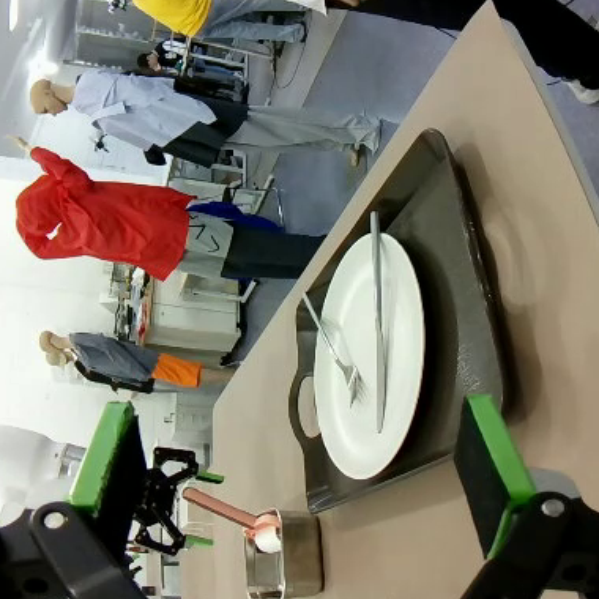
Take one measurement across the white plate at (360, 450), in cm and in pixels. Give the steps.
Real span ≈ 25.2 cm
Edge pixels: (368, 237), (368, 476)
Span in pixels = 476 - 237 = 239 px
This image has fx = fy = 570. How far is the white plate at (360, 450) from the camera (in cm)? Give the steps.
Distance from the camera = focal length × real span / span in pixels = 570 × 25.2 / 239 = 60.1 cm
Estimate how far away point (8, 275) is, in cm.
535.1
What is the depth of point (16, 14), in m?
3.624
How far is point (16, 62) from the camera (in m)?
4.079
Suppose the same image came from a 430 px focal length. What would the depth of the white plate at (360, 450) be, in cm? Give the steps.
Distance from the camera = focal length × real span / span in pixels = 430 × 25.2 / 239 = 45.3 cm
